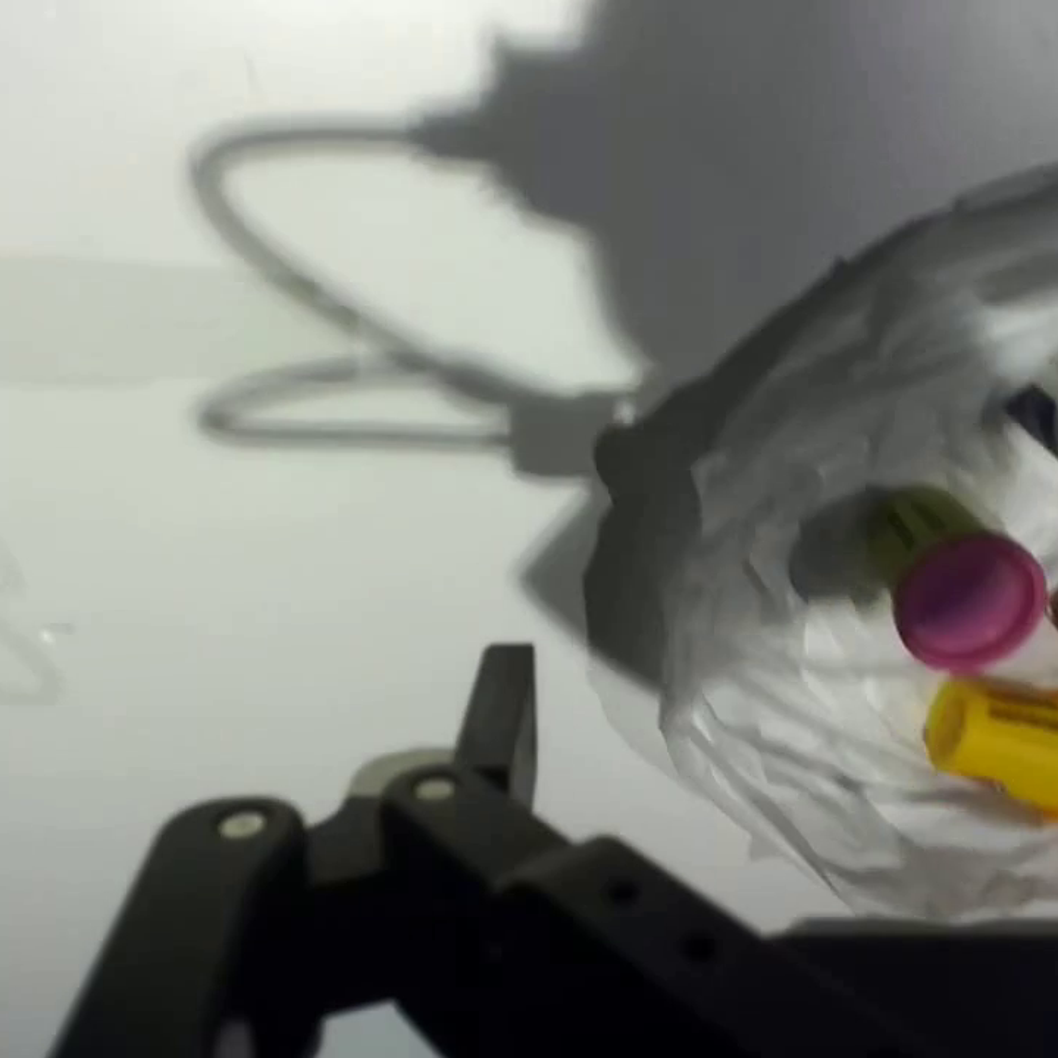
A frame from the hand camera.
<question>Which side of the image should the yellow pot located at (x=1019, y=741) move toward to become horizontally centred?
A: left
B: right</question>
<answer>A</answer>
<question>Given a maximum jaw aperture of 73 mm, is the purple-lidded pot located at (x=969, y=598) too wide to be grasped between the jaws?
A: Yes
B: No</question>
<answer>B</answer>
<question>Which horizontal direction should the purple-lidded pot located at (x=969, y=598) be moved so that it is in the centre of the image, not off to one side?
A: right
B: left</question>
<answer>B</answer>
